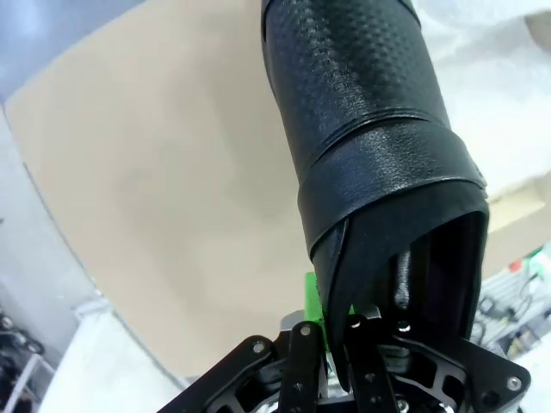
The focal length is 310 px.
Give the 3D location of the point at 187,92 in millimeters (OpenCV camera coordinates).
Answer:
(-105, -141, 340)

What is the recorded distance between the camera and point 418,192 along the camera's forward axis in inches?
3.36

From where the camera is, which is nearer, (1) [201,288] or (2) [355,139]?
(2) [355,139]

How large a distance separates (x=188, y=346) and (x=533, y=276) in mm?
926

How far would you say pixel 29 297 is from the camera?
1529 millimetres

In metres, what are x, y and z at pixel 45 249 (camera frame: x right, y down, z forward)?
(-1.284, 0.207, 1.391)

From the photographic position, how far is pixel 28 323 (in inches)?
64.18

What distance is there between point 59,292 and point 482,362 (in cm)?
203.6

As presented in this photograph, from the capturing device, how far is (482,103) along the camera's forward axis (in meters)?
0.343

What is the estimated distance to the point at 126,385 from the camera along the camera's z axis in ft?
4.477

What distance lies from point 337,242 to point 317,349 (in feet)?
0.126

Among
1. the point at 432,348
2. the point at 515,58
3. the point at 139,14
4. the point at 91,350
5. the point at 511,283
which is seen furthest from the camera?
the point at 91,350

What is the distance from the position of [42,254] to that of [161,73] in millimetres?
1653

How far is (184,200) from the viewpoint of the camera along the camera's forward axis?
400 millimetres

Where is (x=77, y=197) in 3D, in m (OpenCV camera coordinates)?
(-0.285, -0.020, 0.383)

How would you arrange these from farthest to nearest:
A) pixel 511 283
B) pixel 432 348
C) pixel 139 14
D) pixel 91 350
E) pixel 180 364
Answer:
1. pixel 91 350
2. pixel 511 283
3. pixel 180 364
4. pixel 139 14
5. pixel 432 348

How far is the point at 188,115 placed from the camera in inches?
13.89

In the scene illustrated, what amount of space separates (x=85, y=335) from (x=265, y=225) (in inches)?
61.75

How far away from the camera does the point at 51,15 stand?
85.3 centimetres

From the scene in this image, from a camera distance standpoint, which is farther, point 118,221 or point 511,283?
point 511,283

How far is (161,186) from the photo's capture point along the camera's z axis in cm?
38.9

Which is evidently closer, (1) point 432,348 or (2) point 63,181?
(1) point 432,348
